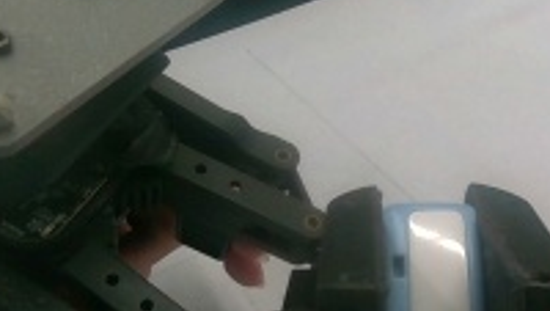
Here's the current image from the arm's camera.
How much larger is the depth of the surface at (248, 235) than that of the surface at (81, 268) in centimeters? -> 2.6
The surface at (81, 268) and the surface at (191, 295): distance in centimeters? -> 13.3
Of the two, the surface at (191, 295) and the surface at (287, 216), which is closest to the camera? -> surface at (287, 216)
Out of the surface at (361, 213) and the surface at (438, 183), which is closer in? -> surface at (361, 213)
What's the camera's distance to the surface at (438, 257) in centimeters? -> 8.6
